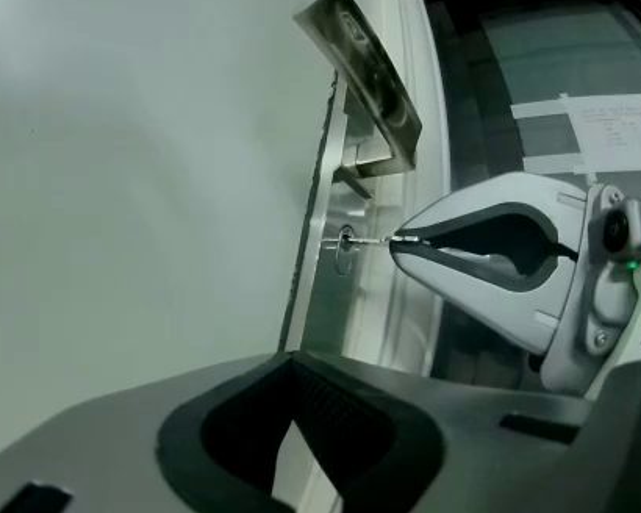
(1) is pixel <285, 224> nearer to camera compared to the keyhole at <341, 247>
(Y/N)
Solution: Y
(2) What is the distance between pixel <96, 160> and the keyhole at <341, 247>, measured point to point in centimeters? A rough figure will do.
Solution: 15
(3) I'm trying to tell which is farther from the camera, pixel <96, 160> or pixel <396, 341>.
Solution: pixel <396, 341>
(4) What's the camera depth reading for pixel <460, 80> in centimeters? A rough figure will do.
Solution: 51
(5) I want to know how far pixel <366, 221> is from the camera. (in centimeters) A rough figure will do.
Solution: 20
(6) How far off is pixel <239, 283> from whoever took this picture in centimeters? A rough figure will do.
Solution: 12
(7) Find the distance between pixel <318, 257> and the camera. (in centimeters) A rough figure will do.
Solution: 16
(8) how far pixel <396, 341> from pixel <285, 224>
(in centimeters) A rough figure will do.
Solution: 16
